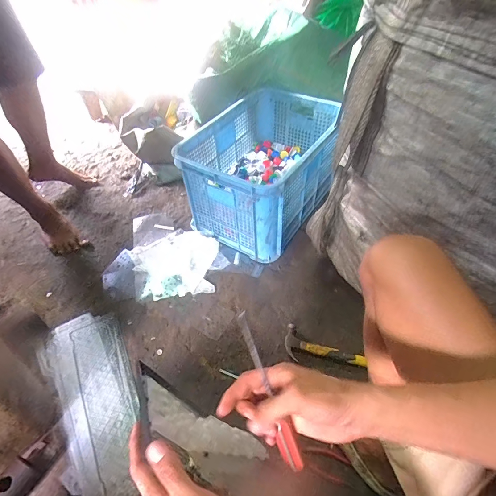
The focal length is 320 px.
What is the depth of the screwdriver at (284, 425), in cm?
35.6
